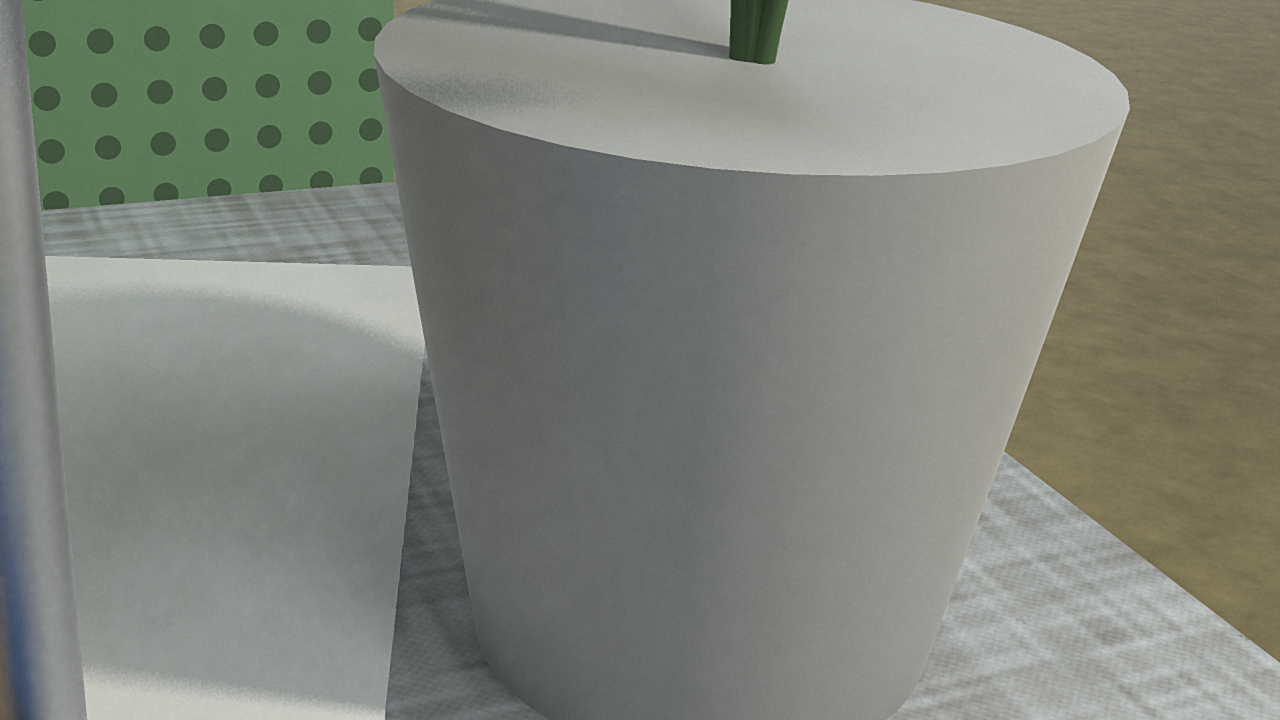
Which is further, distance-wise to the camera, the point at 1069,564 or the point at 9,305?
the point at 1069,564

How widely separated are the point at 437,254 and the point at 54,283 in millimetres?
213

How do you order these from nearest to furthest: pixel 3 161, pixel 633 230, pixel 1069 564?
1. pixel 3 161
2. pixel 633 230
3. pixel 1069 564

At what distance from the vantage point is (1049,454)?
224.6 cm

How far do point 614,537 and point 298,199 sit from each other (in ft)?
0.905

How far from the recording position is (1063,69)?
269 millimetres

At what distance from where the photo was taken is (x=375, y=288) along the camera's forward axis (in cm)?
43.5

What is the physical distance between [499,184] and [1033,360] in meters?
0.088

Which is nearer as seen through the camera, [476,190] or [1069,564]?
[476,190]

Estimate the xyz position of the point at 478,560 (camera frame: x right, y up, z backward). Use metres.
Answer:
(-0.026, -0.032, -0.277)

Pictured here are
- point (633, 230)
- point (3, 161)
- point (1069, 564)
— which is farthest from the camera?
point (1069, 564)

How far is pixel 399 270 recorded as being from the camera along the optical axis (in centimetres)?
44.7

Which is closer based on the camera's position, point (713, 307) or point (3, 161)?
point (3, 161)

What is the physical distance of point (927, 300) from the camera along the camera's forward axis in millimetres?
229

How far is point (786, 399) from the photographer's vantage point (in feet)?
0.762

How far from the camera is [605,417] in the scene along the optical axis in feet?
0.783

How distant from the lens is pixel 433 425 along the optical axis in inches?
14.65

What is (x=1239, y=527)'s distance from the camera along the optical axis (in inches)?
82.51

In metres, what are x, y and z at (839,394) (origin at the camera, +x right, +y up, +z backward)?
(0.027, -0.005, -0.233)

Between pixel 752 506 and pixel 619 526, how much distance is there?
0.066ft

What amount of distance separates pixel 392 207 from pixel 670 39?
238 millimetres

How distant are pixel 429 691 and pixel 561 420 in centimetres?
6.6

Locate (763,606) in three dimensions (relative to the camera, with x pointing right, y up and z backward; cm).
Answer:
(1.8, -3.6, -25.3)
